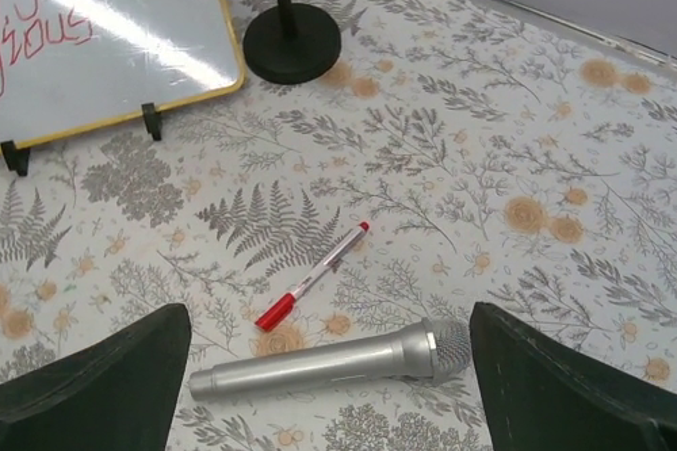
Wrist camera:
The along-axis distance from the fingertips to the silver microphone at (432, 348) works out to 0.13 metres.
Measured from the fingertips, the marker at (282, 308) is 0.34 metres away.
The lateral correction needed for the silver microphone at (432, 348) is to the right.
